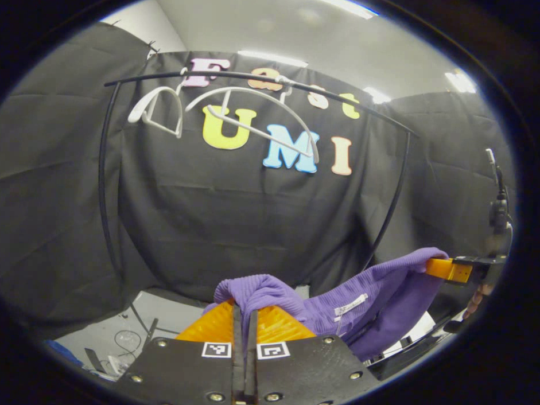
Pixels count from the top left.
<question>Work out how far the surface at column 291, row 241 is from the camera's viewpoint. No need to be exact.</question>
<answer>121 centimetres.</answer>
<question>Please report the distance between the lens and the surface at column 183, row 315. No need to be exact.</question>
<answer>103 centimetres.</answer>
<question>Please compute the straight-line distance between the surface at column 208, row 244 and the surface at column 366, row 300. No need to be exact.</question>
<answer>106 centimetres.</answer>
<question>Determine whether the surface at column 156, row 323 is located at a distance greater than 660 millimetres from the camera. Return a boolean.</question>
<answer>True</answer>
